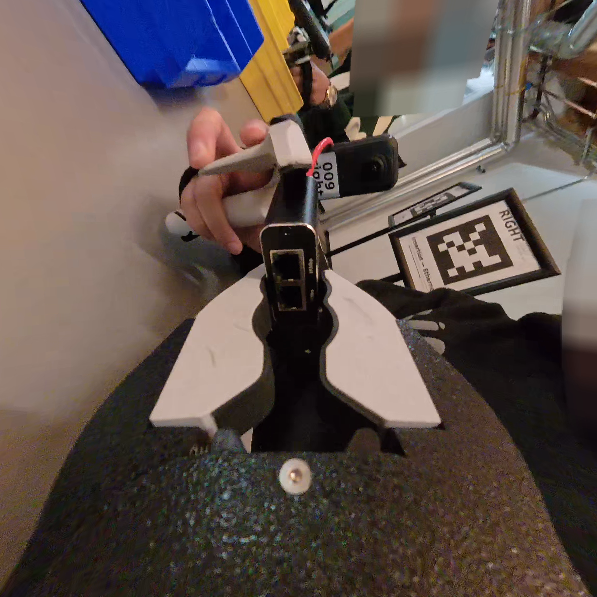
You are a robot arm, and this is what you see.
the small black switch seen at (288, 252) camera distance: 10.5 cm
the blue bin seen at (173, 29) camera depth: 22.8 cm
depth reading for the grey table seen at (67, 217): 16.8 cm
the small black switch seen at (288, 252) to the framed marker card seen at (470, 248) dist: 73.6 cm
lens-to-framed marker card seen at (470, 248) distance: 67.9 cm
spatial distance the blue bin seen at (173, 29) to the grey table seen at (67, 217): 19.7 cm
